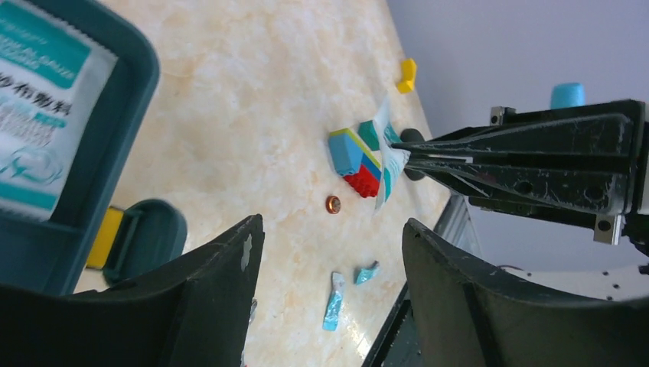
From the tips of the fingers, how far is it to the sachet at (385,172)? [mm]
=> 65mm
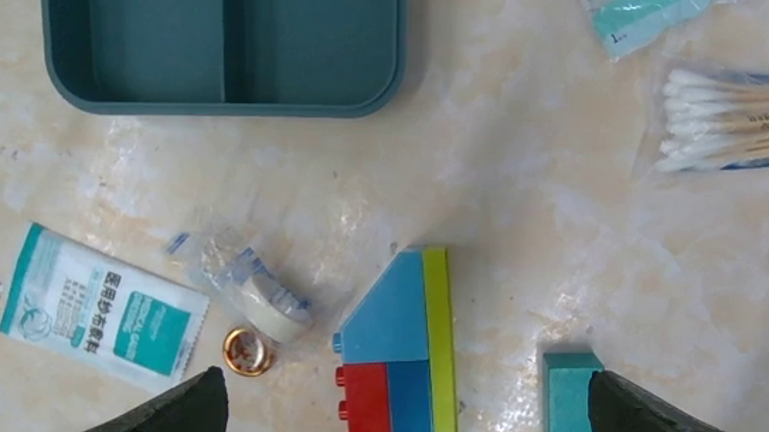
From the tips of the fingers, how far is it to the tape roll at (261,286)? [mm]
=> 148mm
